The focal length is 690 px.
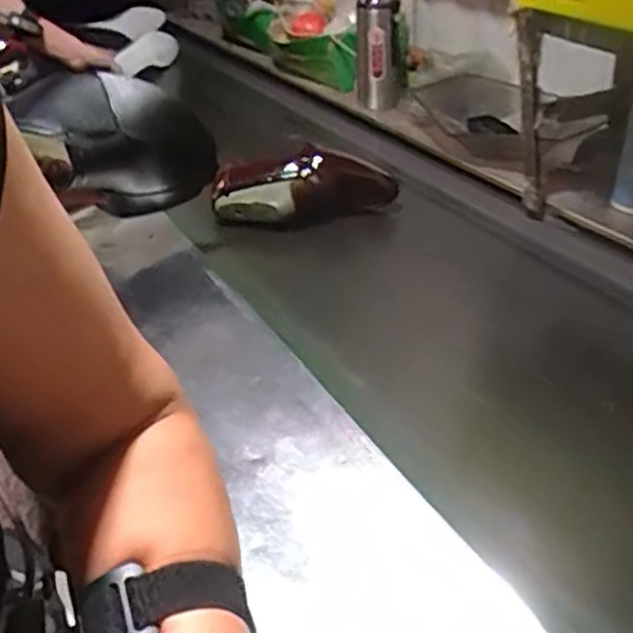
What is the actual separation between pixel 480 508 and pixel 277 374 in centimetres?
35.7

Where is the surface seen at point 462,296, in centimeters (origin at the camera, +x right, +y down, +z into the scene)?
(19.6, -2.7, 92.2)

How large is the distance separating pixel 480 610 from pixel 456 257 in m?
0.578

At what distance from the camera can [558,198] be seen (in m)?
0.992

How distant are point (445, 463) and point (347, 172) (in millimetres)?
423

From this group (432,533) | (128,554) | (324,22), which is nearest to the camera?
(128,554)

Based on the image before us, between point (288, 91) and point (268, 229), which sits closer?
point (268, 229)

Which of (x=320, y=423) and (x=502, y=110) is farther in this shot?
(x=502, y=110)

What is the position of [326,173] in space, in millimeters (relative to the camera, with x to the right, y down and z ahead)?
(14, -203, 976)

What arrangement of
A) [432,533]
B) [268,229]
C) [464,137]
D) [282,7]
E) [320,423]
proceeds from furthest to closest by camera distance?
1. [282,7]
2. [464,137]
3. [268,229]
4. [320,423]
5. [432,533]

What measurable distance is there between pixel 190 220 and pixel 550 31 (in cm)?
53.6

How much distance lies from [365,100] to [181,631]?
117.7 centimetres

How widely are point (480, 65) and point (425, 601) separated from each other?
0.911 metres

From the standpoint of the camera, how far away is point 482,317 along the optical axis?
2.933 ft

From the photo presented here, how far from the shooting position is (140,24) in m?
1.781

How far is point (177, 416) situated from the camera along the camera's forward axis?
338 millimetres

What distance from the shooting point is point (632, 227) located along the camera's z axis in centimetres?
91.8

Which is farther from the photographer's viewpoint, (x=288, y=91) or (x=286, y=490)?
(x=288, y=91)

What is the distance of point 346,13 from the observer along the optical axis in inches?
48.53

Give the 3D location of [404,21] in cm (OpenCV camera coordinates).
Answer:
(15.8, -53.0, 123.9)

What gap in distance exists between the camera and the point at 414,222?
104.0 cm

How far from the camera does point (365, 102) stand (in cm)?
130.9

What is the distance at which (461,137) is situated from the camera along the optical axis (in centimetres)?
114.9
